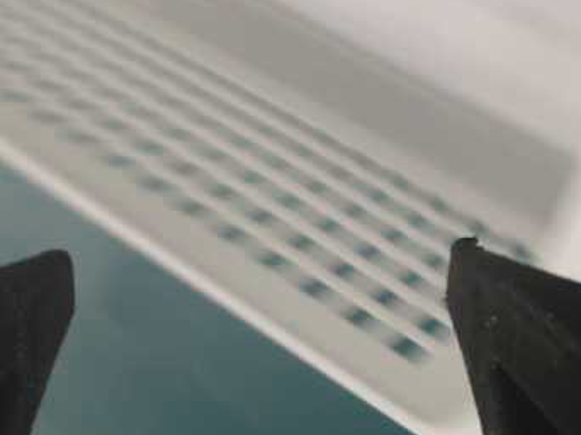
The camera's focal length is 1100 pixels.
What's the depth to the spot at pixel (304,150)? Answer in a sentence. The spot at pixel (304,150) is at a depth of 38.9 centimetres.
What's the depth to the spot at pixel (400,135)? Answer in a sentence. The spot at pixel (400,135) is at a depth of 40.6 centimetres.
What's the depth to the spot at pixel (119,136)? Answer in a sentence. The spot at pixel (119,136) is at a depth of 36.2 centimetres.
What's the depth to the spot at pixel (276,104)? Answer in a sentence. The spot at pixel (276,104) is at a depth of 40.8 centimetres.
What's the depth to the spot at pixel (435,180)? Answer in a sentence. The spot at pixel (435,180) is at a depth of 39.7 centimetres.
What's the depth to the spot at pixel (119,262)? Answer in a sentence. The spot at pixel (119,262) is at a depth of 50.1 centimetres.
